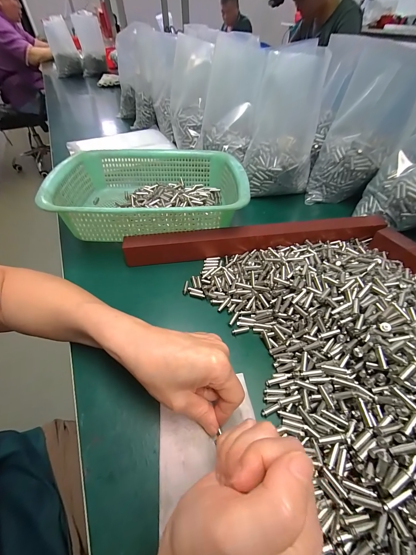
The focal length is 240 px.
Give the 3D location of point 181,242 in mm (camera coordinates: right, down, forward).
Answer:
(-37, -49, 333)

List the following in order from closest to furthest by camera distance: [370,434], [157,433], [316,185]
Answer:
[370,434] < [157,433] < [316,185]

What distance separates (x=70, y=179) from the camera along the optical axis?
0.390 meters

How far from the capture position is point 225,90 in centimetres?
47.5

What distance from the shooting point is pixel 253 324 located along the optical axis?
11.18 inches

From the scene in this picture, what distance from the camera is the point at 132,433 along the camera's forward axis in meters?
0.210

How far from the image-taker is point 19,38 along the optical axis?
1.531 m

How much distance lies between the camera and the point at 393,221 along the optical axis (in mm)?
384

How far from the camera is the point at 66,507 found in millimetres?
285

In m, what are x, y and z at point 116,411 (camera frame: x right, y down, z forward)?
(-0.087, 0.128, 0.222)

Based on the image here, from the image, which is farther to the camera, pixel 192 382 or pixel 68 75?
pixel 68 75

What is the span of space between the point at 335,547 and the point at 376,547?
0.026m

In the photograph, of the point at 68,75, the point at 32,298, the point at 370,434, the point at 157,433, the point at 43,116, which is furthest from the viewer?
the point at 43,116

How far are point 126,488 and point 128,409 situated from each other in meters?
0.057

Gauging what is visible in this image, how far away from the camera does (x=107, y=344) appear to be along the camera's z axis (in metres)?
0.194

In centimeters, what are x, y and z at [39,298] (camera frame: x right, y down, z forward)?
(-17.0, 2.1, 23.5)

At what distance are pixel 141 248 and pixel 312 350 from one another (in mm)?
245

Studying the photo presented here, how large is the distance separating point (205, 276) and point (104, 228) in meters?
0.160

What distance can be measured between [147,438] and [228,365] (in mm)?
105

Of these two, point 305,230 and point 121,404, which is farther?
point 305,230

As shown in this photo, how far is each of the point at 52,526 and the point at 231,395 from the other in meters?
0.282

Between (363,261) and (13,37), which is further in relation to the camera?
(13,37)

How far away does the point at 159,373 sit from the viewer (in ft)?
0.601
